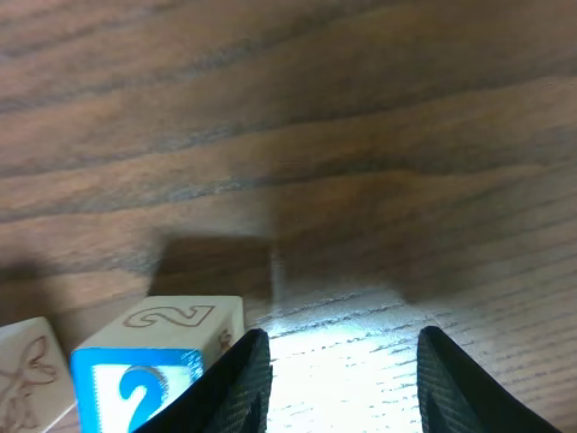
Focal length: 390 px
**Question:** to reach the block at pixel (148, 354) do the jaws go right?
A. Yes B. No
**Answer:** B

